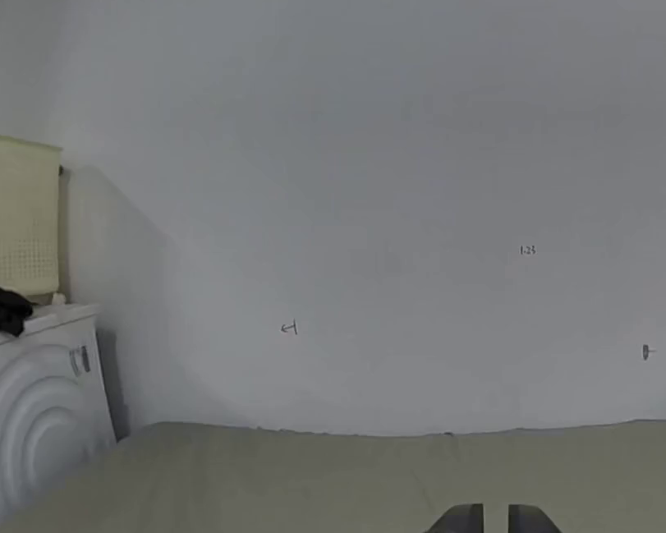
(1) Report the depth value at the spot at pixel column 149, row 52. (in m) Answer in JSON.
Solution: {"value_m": 1.388}
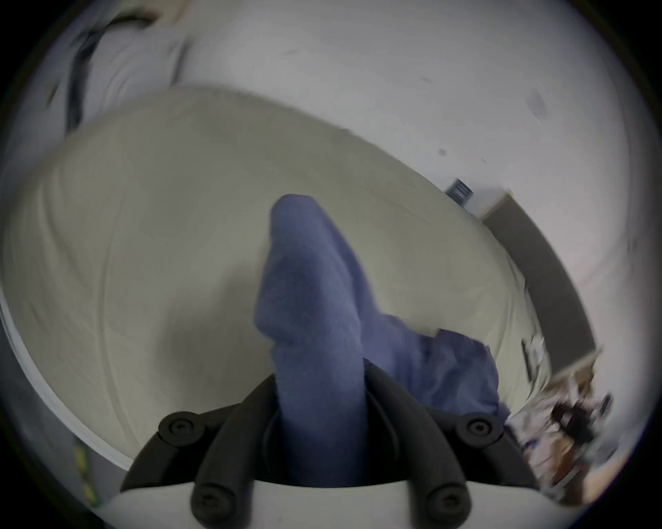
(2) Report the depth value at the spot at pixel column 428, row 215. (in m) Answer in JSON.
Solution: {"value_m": 0.548}
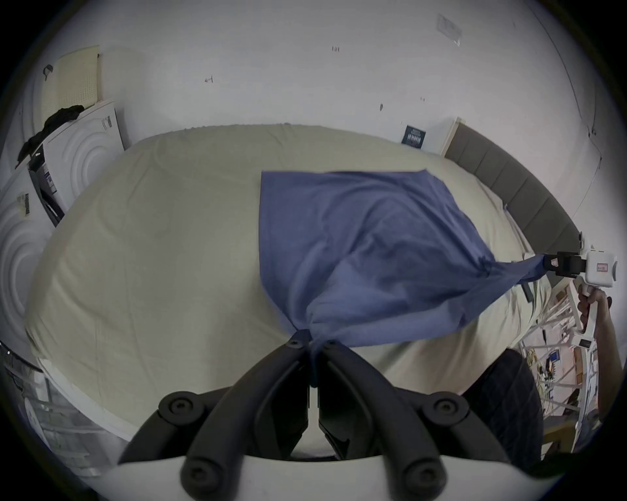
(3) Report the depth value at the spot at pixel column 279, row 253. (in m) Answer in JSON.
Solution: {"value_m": 0.286}
